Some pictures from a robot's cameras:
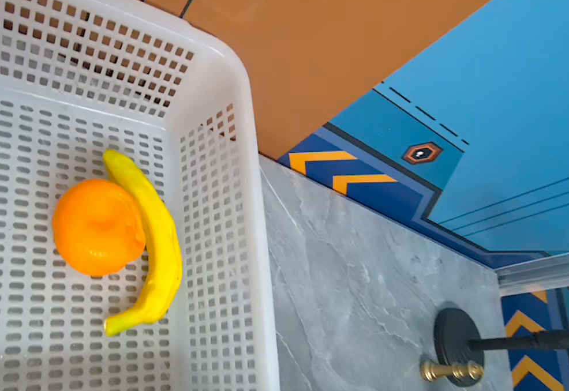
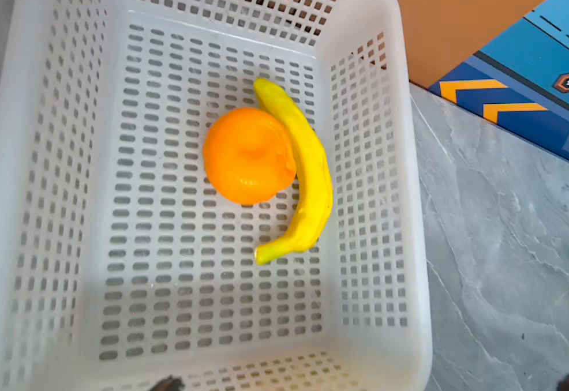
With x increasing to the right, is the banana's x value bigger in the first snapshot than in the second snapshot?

No

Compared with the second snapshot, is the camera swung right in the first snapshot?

Yes

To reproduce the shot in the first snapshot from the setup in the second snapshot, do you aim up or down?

Up

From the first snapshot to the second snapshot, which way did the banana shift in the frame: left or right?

Right

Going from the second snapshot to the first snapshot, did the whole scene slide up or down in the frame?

Down

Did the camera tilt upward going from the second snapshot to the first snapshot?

Yes

